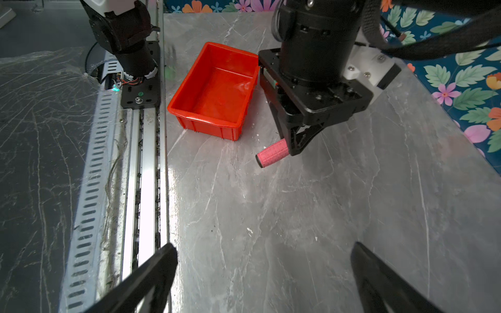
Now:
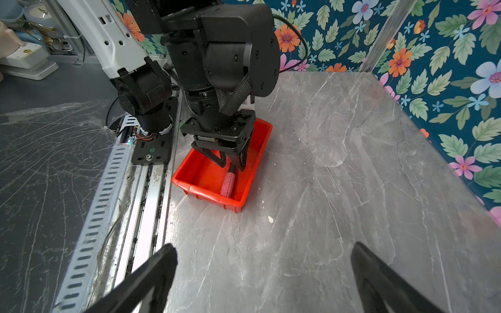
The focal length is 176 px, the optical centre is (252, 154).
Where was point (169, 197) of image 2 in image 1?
[165, 136]
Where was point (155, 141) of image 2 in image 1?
[142, 85]
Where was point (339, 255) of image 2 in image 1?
[330, 173]
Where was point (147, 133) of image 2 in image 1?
[132, 77]
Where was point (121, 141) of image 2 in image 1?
[106, 87]
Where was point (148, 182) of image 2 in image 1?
[142, 124]
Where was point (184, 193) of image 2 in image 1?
[181, 128]
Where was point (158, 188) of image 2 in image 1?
[153, 129]
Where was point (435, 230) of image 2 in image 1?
[415, 149]
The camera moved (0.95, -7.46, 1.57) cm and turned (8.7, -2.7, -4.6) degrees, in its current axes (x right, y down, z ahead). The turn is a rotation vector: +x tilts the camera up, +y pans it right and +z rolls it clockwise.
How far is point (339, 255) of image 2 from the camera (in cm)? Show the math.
Match in image 1: (330, 173)
Lens distortion: small, but non-square pixels can throw off triangulation
Estimated depth ≈ 33.4 cm
